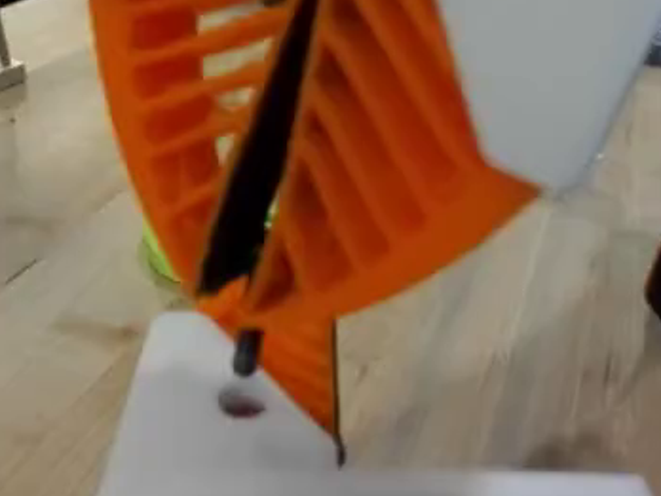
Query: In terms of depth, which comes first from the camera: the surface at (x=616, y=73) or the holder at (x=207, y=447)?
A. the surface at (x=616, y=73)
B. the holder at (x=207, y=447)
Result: A.
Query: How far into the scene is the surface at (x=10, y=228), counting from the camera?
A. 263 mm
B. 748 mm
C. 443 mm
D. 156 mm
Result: C.
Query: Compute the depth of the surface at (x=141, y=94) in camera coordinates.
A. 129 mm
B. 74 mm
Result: A.
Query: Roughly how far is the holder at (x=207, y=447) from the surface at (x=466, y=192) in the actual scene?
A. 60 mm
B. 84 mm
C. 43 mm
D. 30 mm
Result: A.
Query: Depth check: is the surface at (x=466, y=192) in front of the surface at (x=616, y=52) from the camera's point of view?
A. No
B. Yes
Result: A.
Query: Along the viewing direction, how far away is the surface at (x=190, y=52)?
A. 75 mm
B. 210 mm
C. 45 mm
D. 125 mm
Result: D.
